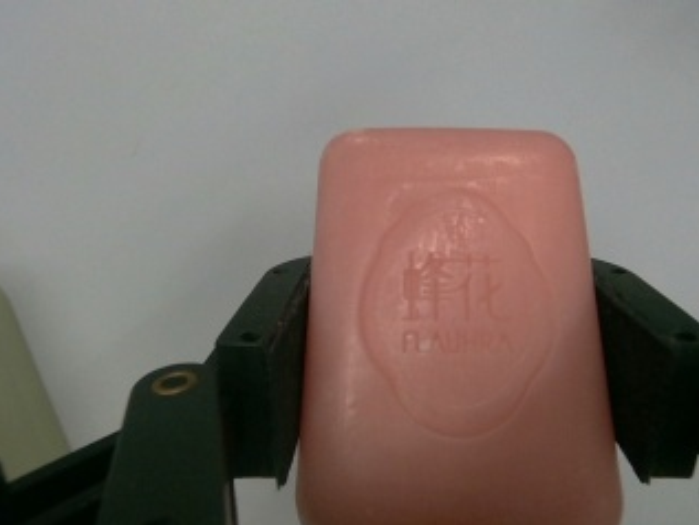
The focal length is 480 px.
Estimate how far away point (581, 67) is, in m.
0.213
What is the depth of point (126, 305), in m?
0.168
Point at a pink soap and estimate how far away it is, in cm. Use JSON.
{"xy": [459, 431], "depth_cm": 7.4}
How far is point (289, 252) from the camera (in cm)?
17.7
